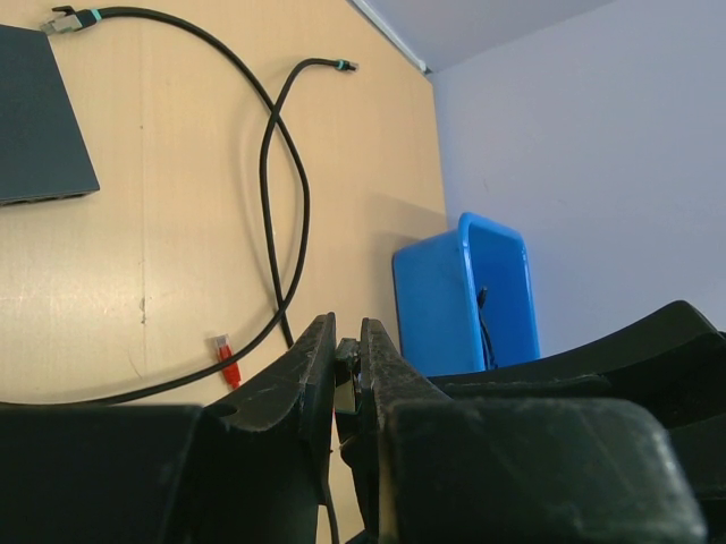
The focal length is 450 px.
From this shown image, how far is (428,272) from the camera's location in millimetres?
598

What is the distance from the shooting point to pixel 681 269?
664 millimetres

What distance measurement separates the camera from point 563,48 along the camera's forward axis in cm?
76.2

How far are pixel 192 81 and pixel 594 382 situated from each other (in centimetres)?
39.6

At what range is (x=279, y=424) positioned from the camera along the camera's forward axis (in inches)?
2.51

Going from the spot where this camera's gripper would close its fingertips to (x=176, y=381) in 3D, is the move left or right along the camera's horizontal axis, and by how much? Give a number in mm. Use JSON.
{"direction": "left", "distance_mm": 135}

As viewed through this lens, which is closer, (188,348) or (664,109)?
(188,348)

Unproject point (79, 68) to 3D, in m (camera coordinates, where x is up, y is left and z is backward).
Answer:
(0.148, 0.202, -0.310)

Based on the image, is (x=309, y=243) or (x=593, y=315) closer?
(x=309, y=243)

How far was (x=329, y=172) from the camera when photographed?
0.547 metres

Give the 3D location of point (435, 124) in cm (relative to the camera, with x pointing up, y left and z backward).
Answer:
(30.3, -13.5, -86.8)

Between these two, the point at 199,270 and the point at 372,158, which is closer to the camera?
the point at 199,270

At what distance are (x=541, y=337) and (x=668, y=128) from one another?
382 mm

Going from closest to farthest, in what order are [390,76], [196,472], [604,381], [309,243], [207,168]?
[196,472], [604,381], [207,168], [309,243], [390,76]

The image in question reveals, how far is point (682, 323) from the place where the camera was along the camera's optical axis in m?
0.149

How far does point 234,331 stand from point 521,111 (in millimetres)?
666

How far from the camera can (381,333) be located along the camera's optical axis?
0.417ft

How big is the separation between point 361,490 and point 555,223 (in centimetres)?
71.8

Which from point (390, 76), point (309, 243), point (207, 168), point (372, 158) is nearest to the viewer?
point (207, 168)

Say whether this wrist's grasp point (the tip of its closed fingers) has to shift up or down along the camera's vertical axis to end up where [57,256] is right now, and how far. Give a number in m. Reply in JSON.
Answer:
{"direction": "up", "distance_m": 0.030}

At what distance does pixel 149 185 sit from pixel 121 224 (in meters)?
0.041

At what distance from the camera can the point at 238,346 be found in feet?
1.298

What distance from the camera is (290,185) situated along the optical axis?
0.482 meters

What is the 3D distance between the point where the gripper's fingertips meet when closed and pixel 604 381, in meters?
0.088

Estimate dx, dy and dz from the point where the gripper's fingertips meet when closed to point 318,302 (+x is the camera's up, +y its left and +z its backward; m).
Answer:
(-0.010, 0.048, -0.346)

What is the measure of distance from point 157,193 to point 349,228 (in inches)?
10.35

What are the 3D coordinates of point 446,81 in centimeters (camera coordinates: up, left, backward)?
(39.2, -15.9, -87.6)
